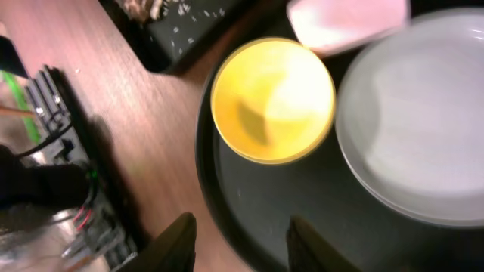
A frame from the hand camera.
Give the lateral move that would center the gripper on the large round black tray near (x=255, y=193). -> Something like 0.018 m right.
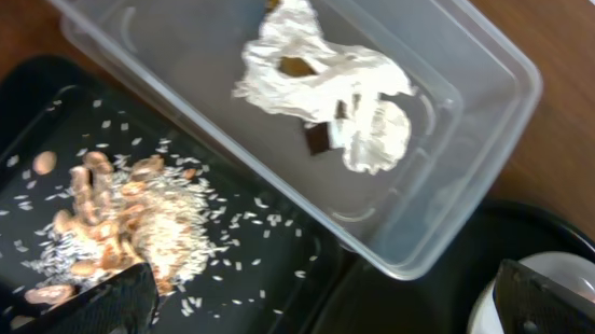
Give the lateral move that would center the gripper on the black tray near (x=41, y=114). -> Something like 0.224 m left.
